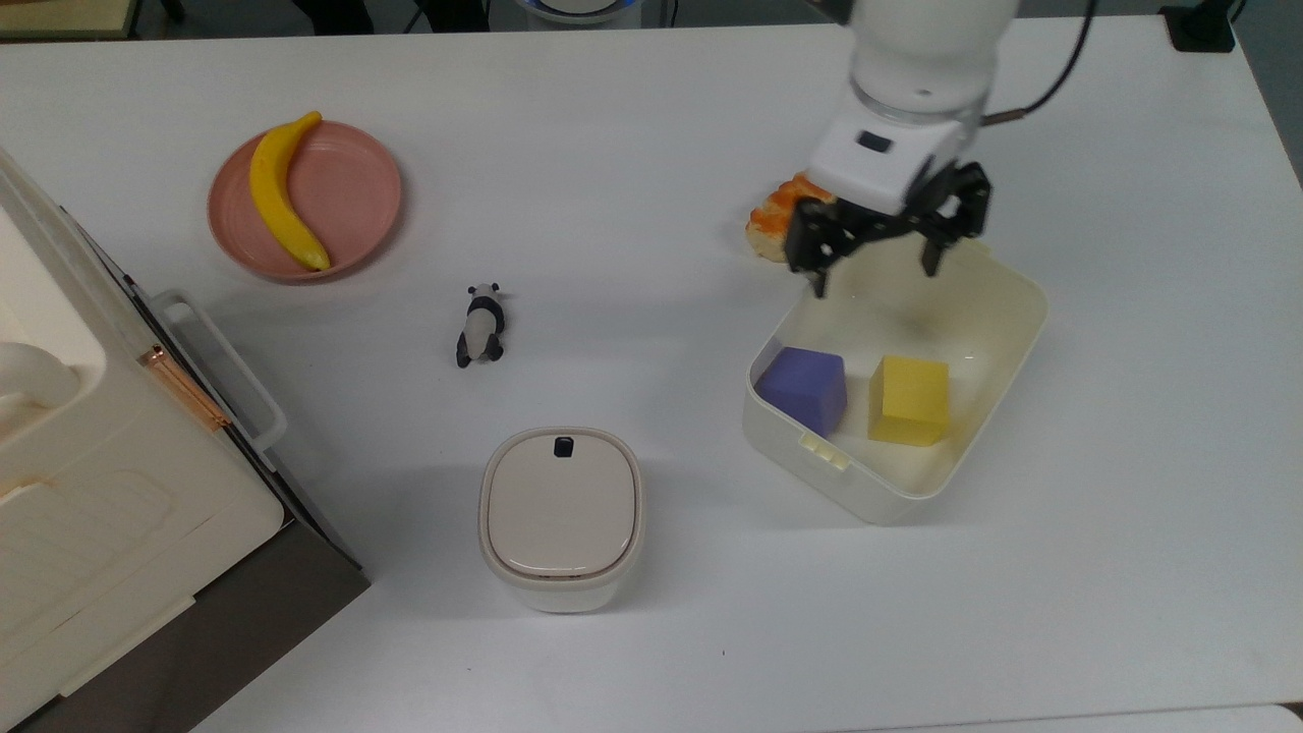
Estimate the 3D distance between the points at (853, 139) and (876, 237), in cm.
12.9
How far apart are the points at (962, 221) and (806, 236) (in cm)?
13.4
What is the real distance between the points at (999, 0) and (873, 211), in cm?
17.6
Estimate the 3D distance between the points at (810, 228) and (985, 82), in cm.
16.0
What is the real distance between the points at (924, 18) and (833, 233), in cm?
22.2
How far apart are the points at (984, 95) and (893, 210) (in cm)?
8.9
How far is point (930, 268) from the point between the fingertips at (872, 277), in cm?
4.6
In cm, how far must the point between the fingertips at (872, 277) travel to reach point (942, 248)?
6.0
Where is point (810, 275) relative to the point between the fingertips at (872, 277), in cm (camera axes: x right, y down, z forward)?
-5.6, 0.1, -2.7
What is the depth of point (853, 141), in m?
0.56
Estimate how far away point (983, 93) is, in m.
0.55
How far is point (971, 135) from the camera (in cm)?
57.7
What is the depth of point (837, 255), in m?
0.69
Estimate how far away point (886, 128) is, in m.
0.55
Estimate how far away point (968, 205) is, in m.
0.67
